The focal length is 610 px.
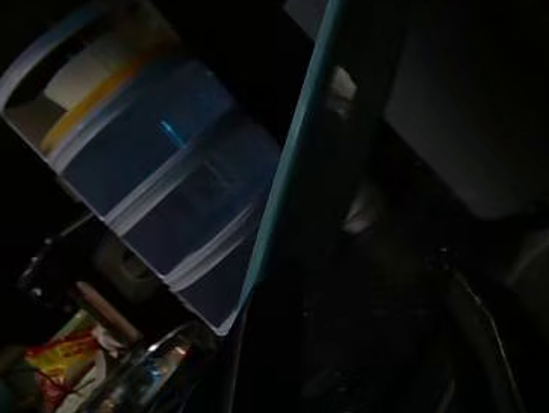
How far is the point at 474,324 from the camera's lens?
87 millimetres

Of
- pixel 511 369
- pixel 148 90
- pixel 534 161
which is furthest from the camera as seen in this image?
pixel 148 90

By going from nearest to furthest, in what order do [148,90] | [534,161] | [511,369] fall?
[511,369] → [534,161] → [148,90]

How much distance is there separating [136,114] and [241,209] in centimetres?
16.0

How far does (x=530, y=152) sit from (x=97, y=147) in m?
0.474

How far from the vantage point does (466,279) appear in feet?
0.311

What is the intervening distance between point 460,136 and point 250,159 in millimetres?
344

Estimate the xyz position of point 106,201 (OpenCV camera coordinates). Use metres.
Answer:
(-0.194, -0.006, 0.726)

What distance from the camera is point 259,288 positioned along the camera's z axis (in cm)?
10.0

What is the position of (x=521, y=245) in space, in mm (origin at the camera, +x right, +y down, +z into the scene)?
(195, 31, 469)

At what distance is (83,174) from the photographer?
71.8 cm

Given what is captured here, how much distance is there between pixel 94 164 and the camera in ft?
2.335

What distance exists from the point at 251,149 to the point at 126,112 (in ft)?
0.495

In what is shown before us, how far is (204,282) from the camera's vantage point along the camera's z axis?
0.727m

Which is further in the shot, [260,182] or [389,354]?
[260,182]

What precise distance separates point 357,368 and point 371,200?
0.266 meters

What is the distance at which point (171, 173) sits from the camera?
71.3 cm

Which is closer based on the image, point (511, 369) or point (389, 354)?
point (511, 369)

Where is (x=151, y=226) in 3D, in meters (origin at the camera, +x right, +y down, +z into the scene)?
(-0.142, 0.022, 0.725)

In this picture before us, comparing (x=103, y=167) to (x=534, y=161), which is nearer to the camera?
(x=534, y=161)

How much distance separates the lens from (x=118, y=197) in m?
0.721

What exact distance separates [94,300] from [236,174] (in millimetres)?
486

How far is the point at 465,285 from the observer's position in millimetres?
94
